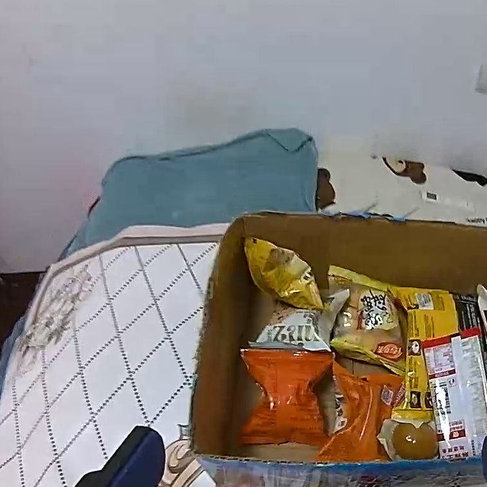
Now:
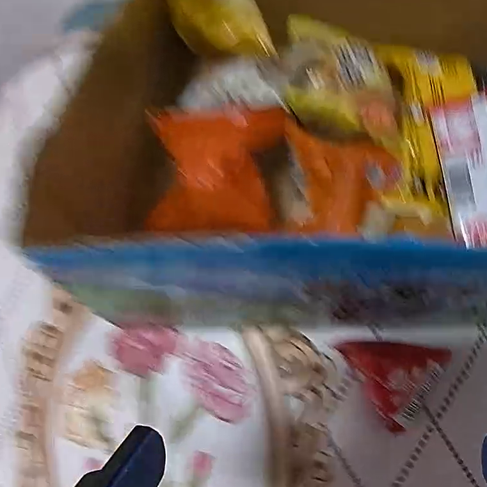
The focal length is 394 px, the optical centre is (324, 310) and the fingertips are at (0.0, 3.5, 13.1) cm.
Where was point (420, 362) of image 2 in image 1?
out of view
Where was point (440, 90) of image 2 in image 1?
[431, 324]
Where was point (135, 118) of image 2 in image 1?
[229, 346]
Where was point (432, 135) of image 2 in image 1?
[425, 364]
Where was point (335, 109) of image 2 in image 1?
[361, 347]
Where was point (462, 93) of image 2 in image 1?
[445, 336]
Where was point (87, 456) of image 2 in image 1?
out of view
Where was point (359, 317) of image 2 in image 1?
out of view
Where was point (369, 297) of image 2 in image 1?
[383, 479]
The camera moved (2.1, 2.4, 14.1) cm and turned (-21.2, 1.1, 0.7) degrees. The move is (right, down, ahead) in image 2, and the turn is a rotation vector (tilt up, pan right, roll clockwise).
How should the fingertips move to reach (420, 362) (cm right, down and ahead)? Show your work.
Same point in image 1: out of view, so can't triangulate
Depth by eye ≈ 22.3 cm
Right of the camera ≈ 5.6 cm
Down from the camera ≈ 3.1 cm
Offset = (right, down, depth) − fingertips = (5.6, 3.1, 22.3) − (0.0, 3.5, 13.1) = (5.6, -0.4, 9.2) cm
Would closing now pinch that exact spot? no
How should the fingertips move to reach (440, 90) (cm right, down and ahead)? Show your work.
Same point in image 1: (431, 324)
Lens distortion: too large to triangulate
Depth by eye ≈ 23.2 cm
Right of the camera ≈ 7.9 cm
Down from the camera ≈ -15.1 cm
Offset = (right, down, depth) − fingertips = (7.9, -15.1, 23.2) − (0.0, 3.5, 13.1) = (7.9, -18.6, 10.1) cm
Would closing now pinch that exact spot? no
